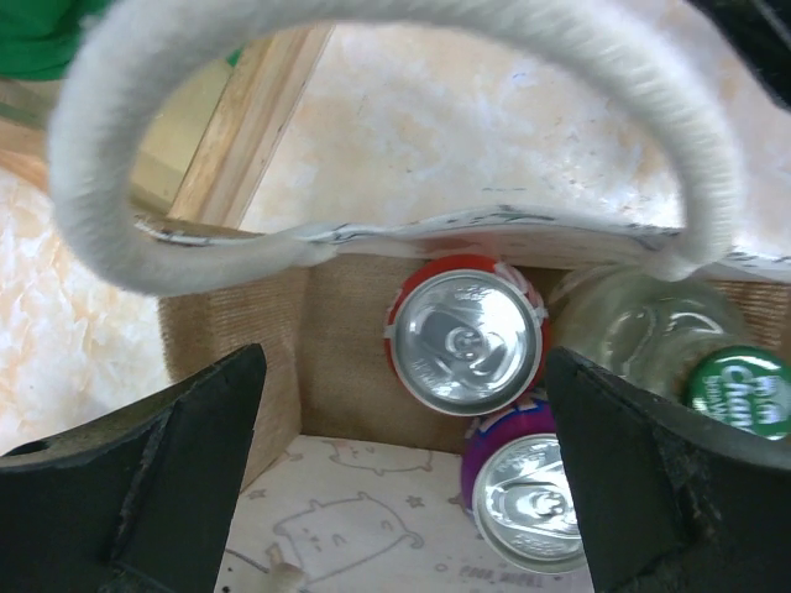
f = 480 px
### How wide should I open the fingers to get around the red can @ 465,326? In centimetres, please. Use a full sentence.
The width across the red can @ 465,326 works out to 6.1 centimetres.

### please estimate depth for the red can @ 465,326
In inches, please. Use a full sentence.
The distance from the camera to the red can @ 465,326 is 6.9 inches.

